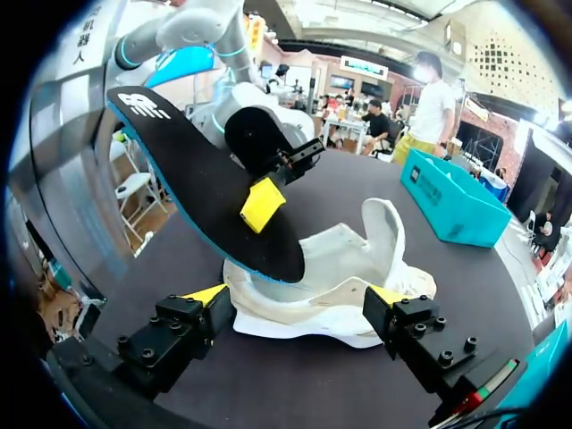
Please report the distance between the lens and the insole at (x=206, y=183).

11.6 cm

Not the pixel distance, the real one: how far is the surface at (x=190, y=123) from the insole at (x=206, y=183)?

6.2 cm

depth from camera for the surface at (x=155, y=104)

9.9 cm

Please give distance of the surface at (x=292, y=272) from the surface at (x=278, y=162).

11.3 cm

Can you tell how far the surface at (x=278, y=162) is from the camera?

19.3 cm

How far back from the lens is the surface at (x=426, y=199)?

46.6 cm

